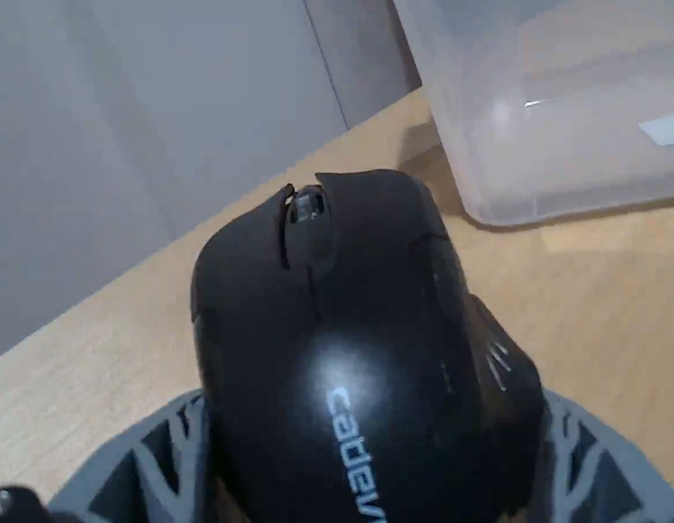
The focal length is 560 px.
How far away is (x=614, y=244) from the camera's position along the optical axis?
0.240 m

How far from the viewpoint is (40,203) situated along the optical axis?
48.43 inches

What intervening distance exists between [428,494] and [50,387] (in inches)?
10.48

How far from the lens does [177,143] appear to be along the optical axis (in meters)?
1.249

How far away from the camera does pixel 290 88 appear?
139.2cm

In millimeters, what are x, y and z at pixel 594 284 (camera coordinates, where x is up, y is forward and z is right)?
(-10, 224, 107)

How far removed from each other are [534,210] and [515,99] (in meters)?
0.060

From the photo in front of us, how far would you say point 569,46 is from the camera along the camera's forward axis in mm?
212

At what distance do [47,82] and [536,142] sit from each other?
4.024 ft

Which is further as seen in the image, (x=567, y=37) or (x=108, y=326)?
(x=108, y=326)

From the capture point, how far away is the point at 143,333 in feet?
1.013

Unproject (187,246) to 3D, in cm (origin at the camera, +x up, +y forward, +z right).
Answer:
(1.0, 38.2, -10.2)

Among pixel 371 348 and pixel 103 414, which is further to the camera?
pixel 103 414

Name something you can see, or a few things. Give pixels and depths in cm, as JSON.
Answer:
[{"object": "mouse", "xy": [352, 397], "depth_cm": 9.2}]

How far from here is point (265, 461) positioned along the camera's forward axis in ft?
0.312

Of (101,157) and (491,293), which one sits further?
(101,157)

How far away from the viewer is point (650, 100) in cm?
21.8

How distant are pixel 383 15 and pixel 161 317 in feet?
5.530
